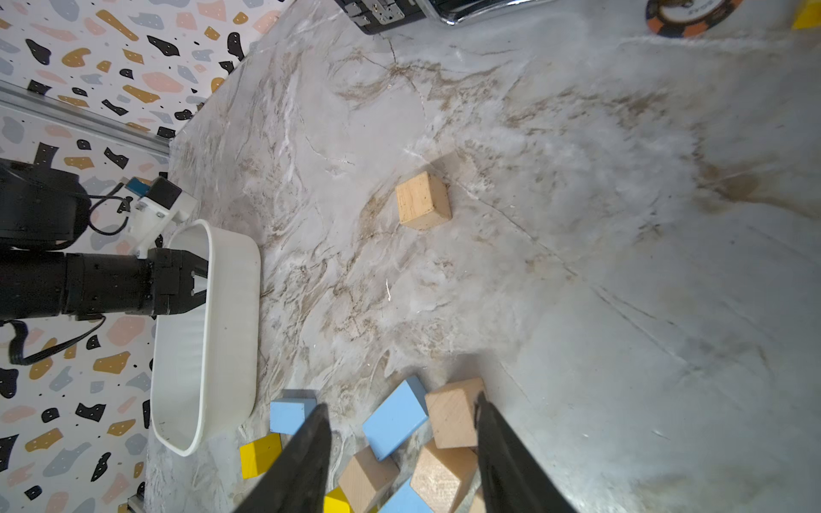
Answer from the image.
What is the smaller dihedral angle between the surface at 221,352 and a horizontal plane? 77°
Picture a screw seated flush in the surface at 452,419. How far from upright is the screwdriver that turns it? 1°
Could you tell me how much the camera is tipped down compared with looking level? 55°
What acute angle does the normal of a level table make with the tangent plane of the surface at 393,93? 90°
